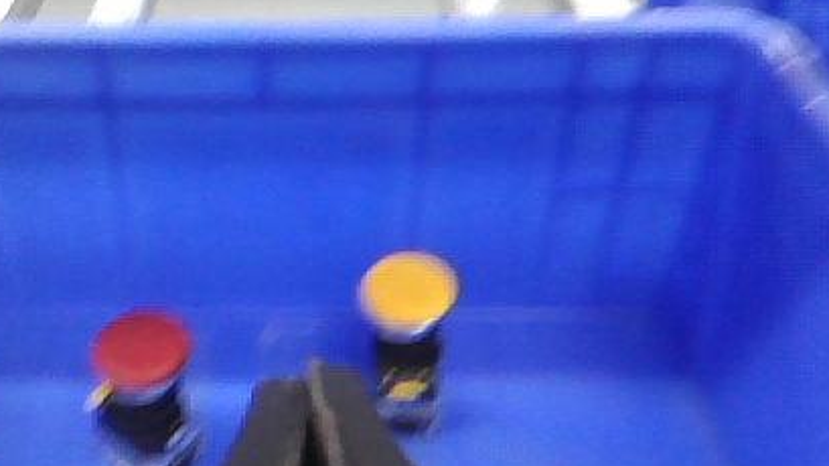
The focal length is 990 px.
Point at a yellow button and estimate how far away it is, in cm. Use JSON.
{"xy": [410, 286], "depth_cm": 39.8}
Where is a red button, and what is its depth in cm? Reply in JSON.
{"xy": [140, 351], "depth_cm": 37.8}
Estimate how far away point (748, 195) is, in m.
0.394
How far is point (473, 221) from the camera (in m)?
0.451
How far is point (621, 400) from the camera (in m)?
0.439
